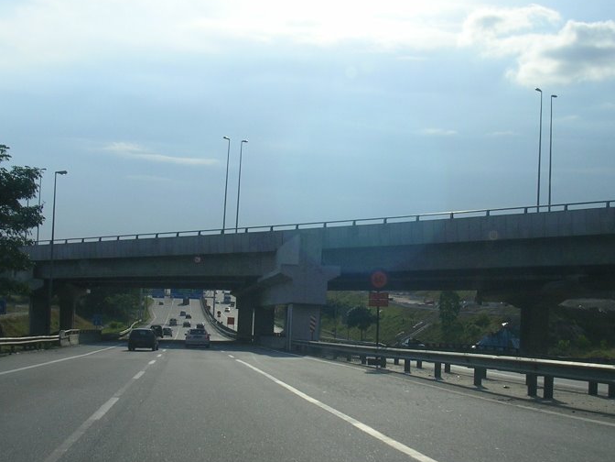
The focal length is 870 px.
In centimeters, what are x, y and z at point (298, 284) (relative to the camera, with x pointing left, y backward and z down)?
(54, -5476, 338)

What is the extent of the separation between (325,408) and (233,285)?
62.2m

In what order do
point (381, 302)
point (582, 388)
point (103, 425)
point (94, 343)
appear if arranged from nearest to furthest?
point (103, 425)
point (582, 388)
point (381, 302)
point (94, 343)

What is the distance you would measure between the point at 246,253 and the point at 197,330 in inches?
281

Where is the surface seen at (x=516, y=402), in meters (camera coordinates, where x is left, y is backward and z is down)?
(-4.33, -17.81, 3.55)

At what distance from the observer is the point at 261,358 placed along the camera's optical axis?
1602 inches

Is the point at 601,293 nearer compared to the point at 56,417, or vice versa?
the point at 56,417

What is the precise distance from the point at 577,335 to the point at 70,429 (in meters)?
66.0

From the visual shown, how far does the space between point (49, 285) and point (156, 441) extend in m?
58.6

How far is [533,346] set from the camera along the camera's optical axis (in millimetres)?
56613

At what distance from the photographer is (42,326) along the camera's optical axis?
72105 mm

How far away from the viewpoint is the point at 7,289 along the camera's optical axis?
51238mm

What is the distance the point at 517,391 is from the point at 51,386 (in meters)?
11.1

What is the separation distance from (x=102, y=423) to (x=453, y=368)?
26.8 metres

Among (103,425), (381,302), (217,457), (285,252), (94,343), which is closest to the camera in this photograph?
(217,457)

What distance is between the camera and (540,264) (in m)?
46.5

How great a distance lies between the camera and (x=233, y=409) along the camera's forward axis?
1542 centimetres

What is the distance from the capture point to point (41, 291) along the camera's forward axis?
72.5 metres

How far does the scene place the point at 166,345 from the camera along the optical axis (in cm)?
6834

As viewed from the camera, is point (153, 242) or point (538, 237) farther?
point (153, 242)

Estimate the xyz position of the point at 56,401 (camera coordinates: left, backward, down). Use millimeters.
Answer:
(4622, -16125, 3146)

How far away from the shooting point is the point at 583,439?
1172 centimetres

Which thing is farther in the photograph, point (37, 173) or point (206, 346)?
point (206, 346)
